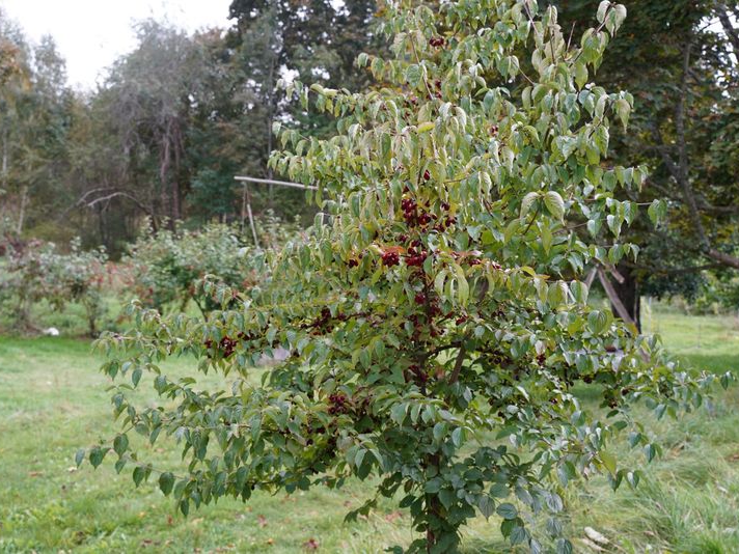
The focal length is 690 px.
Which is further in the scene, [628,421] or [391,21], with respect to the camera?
[391,21]

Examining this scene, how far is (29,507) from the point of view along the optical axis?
190 inches

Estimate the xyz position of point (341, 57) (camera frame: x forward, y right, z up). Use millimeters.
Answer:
(23481, -936, 7499)

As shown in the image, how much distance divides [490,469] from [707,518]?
6.53ft

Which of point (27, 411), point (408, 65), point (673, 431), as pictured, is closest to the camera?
point (408, 65)

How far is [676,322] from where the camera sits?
66.4ft

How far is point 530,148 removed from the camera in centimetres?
212

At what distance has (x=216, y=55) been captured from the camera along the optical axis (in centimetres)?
2625

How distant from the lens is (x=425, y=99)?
8.89 feet

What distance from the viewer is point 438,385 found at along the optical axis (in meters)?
2.40

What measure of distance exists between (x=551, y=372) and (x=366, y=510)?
0.87m

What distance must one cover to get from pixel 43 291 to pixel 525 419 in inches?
514

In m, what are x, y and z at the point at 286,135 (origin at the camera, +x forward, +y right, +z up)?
(2.61, -0.31, 0.54)

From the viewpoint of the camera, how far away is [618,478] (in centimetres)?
218

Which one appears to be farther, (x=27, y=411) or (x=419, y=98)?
(x=27, y=411)

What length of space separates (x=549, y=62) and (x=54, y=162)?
29343mm

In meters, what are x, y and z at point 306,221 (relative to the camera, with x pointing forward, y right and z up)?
(23.13, -2.11, 1.87)

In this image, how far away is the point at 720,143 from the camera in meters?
6.32

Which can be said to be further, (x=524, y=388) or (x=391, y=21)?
(x=391, y=21)

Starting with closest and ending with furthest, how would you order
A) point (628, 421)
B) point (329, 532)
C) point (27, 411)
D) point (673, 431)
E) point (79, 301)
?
point (628, 421) → point (329, 532) → point (673, 431) → point (27, 411) → point (79, 301)

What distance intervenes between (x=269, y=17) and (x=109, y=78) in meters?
6.31

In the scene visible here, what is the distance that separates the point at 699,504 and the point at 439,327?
2.21 meters

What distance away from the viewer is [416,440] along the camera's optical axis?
7.20 ft
